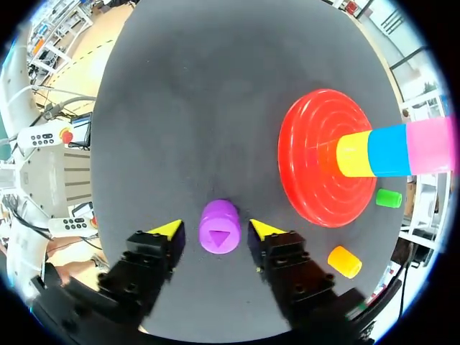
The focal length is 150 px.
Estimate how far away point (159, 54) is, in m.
0.151
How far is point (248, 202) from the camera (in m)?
0.147
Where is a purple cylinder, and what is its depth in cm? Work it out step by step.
Pixel: (219, 227)
Opposite edges: (198, 227), (240, 227)
Size in the image = 240 − 198 = 42 px
Real size ≈ 2.8 cm
Depth = focal length × real size ÷ size in the image = 150 × 2.8 ÷ 42 = 10.0 cm
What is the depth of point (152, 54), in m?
0.151
